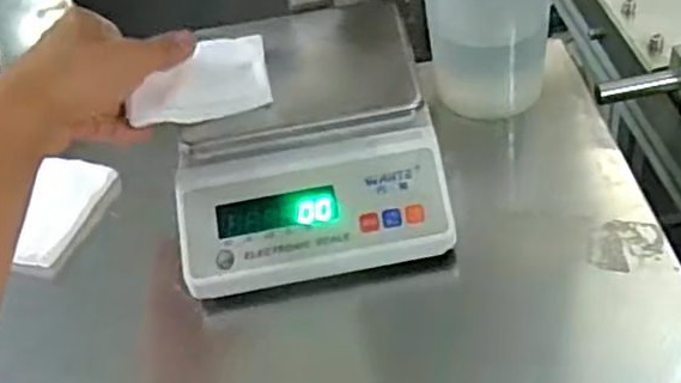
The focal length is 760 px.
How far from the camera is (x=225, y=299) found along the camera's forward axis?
0.547 metres

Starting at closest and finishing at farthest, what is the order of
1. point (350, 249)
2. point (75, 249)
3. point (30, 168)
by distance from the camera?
point (30, 168) < point (350, 249) < point (75, 249)

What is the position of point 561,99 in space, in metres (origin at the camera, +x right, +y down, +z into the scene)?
(0.197, -0.081, 0.658)

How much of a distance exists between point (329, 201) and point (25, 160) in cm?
19.7

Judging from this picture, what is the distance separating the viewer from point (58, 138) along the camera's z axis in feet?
1.538

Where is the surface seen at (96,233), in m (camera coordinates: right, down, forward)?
(-0.193, 0.033, 0.639)

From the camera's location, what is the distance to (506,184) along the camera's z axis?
2.244 ft

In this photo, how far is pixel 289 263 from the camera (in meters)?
0.532

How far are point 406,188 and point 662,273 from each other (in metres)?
0.187

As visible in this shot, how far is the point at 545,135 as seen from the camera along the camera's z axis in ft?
2.196

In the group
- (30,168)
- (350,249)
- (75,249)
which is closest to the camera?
(30,168)

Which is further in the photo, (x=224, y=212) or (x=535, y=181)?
(x=535, y=181)

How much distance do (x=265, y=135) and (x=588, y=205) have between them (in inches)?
11.64

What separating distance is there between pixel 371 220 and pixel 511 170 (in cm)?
20.5

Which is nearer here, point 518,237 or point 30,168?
point 30,168

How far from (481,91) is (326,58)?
0.135m

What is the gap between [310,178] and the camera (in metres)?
0.550

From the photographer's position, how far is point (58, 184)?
0.639 m

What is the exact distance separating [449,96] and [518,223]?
0.442ft

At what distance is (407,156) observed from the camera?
54.2cm

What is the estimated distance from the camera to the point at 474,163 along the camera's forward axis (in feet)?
2.238

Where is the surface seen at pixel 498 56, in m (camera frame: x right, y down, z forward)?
(0.130, -0.111, 0.612)

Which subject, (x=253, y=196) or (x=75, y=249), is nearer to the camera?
(x=253, y=196)
